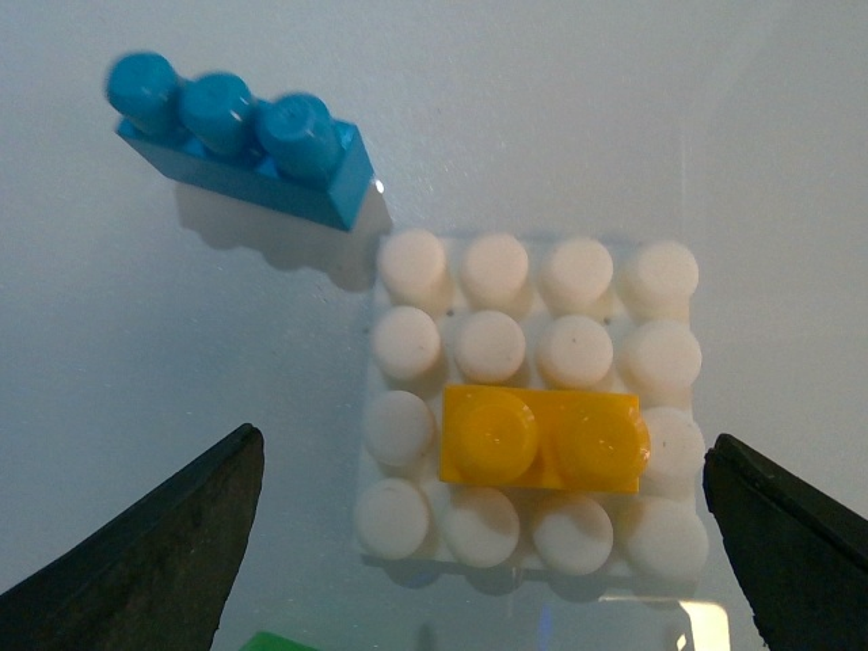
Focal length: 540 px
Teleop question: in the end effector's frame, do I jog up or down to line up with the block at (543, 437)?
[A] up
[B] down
[B] down
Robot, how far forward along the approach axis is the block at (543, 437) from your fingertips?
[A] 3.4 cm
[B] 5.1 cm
[B] 5.1 cm
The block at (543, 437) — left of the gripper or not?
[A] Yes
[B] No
[B] No
